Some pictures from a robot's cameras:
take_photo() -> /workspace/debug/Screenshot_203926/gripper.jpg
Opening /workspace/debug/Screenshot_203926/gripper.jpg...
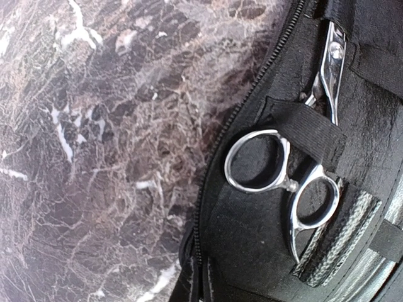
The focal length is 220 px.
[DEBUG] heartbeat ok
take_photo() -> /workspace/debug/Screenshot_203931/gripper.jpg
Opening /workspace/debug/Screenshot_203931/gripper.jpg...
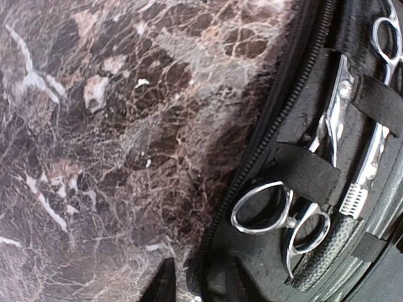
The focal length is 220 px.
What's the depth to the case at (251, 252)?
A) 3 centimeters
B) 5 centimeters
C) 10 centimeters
C
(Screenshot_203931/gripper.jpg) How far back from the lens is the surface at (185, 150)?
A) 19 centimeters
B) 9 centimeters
B
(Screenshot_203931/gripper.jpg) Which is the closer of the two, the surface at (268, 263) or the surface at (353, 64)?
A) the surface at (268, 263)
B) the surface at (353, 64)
B
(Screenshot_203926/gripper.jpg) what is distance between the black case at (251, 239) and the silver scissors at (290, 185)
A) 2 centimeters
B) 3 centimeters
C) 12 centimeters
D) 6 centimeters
B
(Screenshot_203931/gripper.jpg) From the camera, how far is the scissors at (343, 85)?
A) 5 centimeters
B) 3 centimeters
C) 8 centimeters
C
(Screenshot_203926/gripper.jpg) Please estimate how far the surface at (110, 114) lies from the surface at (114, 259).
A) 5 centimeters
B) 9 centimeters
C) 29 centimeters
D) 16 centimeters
B
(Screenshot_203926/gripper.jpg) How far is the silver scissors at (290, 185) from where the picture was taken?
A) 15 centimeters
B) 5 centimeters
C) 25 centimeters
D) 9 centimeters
D
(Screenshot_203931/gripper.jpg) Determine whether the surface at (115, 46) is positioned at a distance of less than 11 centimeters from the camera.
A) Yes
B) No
A
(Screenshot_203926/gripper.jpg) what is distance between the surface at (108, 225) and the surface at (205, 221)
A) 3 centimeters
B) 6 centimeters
B
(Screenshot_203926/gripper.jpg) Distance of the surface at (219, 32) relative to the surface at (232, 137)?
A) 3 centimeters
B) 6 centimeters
B
